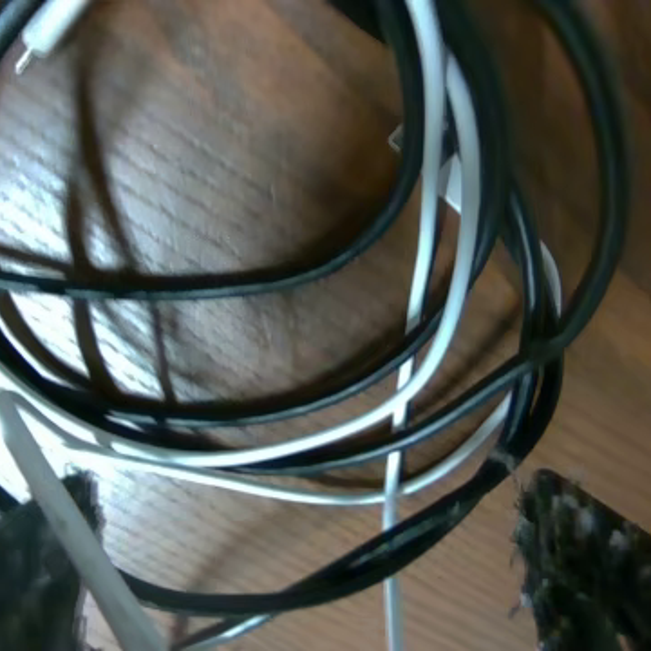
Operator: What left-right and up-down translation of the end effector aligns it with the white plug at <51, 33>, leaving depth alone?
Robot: 1.9 inches to the left / 3.0 inches up
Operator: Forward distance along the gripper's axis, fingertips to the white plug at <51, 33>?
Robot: 2.2 inches
